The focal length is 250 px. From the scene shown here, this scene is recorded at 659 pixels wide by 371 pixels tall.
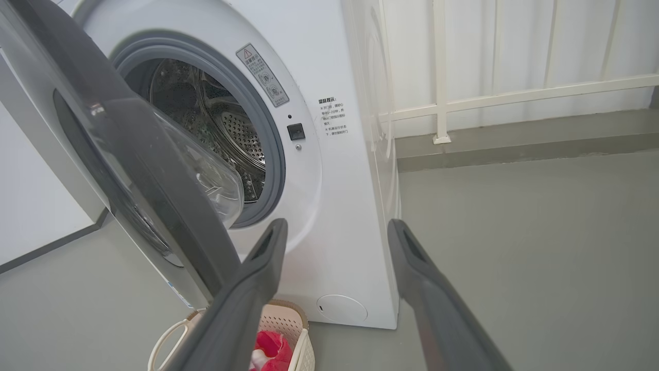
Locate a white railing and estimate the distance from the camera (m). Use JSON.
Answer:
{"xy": [515, 93], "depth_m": 0.885}

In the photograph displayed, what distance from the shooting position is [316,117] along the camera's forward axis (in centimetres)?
30.0

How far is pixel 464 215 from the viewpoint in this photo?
2.501 feet

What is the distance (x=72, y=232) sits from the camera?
1.287m

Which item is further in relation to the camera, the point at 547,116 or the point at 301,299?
the point at 547,116

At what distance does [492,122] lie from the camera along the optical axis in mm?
1041

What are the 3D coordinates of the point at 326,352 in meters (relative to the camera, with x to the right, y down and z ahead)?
(-0.005, 0.335, 0.496)

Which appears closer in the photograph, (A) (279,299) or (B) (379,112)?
(B) (379,112)

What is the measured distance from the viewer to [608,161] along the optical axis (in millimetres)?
832

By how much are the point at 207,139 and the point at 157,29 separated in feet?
1.282

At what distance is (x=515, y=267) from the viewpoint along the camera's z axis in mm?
564

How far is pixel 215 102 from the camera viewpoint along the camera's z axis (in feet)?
2.207

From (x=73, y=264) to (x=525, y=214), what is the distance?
1780mm

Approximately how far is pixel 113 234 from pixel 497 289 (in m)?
1.637

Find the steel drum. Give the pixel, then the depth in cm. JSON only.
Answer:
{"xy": [205, 118], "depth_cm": 68.9}

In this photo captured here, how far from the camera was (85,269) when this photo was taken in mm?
1014

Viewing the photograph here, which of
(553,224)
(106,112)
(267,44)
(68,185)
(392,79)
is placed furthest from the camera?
(68,185)

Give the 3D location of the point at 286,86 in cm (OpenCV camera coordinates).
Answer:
(-5.2, -11.9, 30.7)

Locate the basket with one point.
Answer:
[294,329]

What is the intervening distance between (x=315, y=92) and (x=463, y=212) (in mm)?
680
